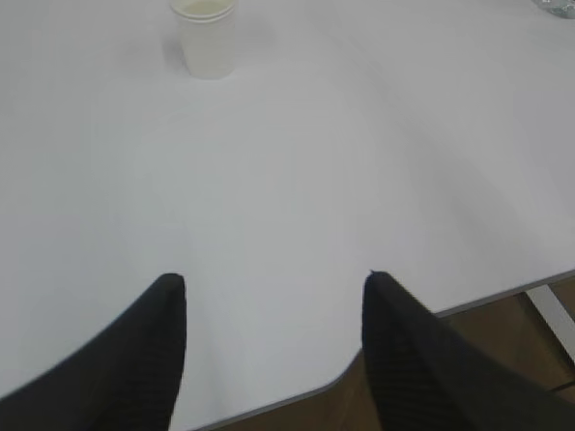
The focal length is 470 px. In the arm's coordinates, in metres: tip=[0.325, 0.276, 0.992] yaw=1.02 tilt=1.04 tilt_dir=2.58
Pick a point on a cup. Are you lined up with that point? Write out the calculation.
Cup: pixel (206, 25)
Spot straight below the gripper: below the picture
Offset right in the picture ≈ -0.061 m
Offset up in the picture ≈ 0.364 m
Picture right, in the arm's axes = (cos(yaw), sin(yaw)) = (cos(1.02), sin(1.02)) = (0.523, 0.852)
Picture up, in the arm's axes = (-sin(yaw), cos(yaw)) = (-0.852, 0.523)
Move = offset right · picture right + offset up · picture up = -0.061 · (0.523, 0.852) + 0.364 · (-0.852, 0.523) = (-0.342, 0.138) m
Goal = tip + move = (0.325, 0.276) + (-0.342, 0.138) = (-0.017, 0.414) m
Length of the move = √((-0.342)² + 0.138²) = 0.369 m
Lined up (within 0.02 m)? 0.369 ≥ 0.02, so no
